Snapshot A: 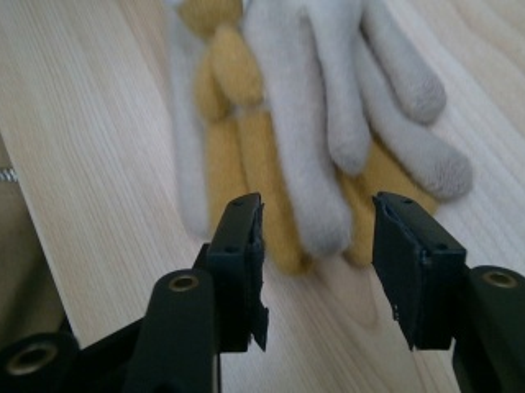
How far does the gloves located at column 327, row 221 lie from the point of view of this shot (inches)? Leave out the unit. 4.9
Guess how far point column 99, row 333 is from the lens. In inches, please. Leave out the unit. 6.3
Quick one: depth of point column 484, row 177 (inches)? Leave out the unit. 5.8
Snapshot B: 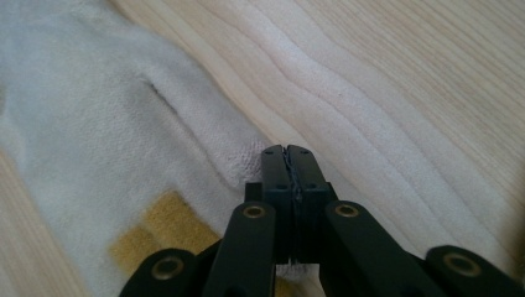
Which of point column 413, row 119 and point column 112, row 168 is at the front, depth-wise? point column 112, row 168
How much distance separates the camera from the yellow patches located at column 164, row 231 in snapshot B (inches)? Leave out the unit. 3.5
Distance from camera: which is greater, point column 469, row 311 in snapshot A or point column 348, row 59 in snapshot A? point column 348, row 59 in snapshot A
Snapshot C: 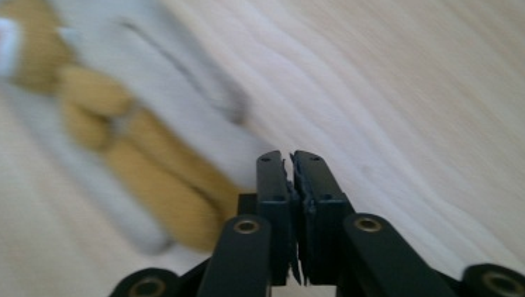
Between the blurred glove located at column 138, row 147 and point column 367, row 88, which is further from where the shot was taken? point column 367, row 88
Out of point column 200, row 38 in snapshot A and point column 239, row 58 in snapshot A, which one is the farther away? point column 200, row 38 in snapshot A
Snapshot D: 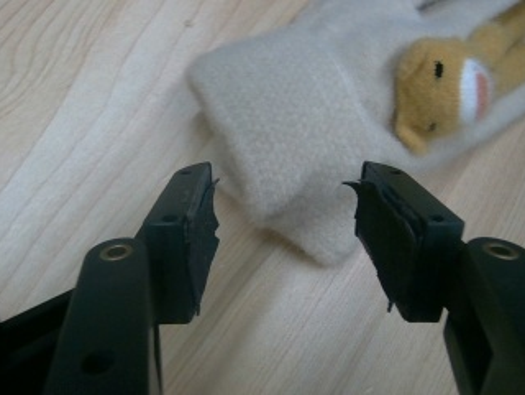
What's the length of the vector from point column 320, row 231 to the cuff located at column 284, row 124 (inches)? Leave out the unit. 1.8
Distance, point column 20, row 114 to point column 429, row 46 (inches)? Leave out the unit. 6.4
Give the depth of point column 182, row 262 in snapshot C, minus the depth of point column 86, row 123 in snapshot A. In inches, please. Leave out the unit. -1.6
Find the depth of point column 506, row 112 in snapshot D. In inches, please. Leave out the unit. 7.5
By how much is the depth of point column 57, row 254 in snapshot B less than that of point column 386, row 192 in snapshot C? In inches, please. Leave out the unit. 2.1
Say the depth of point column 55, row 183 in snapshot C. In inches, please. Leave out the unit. 6.1
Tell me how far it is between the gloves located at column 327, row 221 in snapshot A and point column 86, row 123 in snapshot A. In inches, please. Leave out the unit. 5.2
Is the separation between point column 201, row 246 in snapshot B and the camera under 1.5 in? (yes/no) No.
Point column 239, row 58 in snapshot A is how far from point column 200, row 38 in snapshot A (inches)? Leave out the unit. 1.3
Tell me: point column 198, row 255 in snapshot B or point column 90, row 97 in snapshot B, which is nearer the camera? point column 198, row 255 in snapshot B
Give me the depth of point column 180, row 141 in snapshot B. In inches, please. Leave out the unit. 3.8
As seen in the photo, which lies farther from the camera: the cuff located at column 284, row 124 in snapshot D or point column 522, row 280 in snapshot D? cuff located at column 284, row 124 in snapshot D
